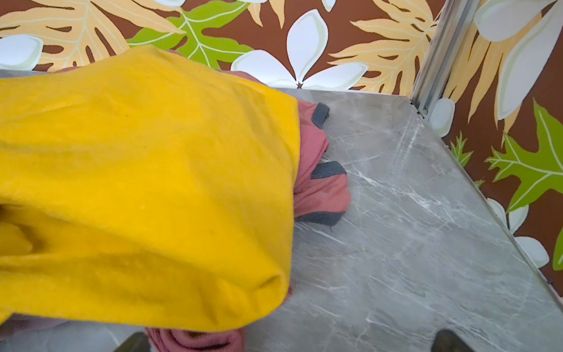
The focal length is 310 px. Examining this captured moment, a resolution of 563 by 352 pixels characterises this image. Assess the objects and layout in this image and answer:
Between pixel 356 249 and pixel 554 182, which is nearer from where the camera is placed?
pixel 356 249

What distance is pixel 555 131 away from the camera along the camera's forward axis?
12.65 inches

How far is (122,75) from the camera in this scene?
200mm

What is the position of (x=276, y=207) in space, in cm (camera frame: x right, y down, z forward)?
(-0.2, 1.6, 16.7)

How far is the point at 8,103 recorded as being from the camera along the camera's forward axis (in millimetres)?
195

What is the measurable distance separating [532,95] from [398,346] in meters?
0.32

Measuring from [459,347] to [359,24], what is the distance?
1.588 ft

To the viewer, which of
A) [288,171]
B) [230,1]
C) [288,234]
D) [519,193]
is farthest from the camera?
[230,1]

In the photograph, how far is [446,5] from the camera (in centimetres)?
46.4

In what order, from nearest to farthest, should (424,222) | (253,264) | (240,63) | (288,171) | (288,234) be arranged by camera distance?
(253,264) → (288,234) → (288,171) → (424,222) → (240,63)

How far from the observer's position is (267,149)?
204 mm

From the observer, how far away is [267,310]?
133mm

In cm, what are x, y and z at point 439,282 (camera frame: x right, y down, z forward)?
(13.5, 8.5, 26.2)

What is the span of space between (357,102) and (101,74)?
0.37 meters

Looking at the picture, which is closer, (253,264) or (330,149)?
(253,264)

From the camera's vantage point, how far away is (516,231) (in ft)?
1.22

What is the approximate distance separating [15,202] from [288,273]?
111mm

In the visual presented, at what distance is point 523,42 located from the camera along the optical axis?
362 millimetres

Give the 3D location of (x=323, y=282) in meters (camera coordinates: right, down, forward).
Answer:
(0.034, 0.081, 0.252)

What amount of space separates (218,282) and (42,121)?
0.12m

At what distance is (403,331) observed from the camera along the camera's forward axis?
22.9 centimetres

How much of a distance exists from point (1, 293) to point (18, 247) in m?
0.02

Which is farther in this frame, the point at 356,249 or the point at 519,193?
the point at 519,193
